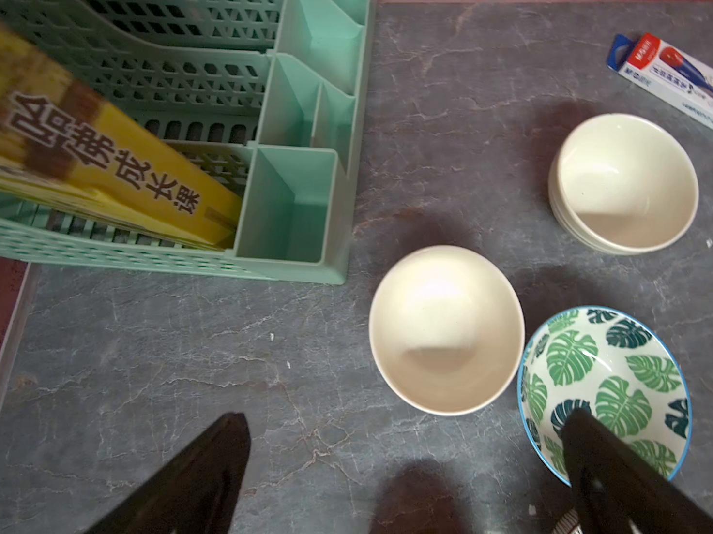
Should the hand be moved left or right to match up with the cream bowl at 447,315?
right
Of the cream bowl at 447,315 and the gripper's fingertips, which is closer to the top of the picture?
the cream bowl at 447,315
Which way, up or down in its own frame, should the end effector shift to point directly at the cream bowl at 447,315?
down
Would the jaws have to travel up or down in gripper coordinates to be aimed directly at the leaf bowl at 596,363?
down
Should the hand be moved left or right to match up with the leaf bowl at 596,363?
right
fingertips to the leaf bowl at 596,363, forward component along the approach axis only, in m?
0.146 metres
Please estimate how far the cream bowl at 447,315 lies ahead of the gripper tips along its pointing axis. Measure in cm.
17.3 centimetres
